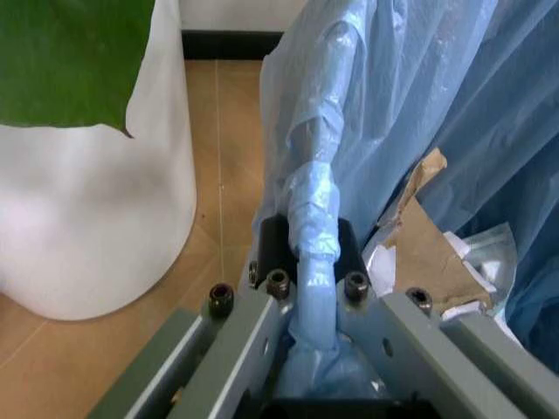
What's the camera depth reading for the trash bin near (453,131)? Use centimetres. 18.0
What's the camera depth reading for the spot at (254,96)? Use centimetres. 71.9
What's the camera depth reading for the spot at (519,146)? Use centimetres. 17.5
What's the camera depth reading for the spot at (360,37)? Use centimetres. 10.3
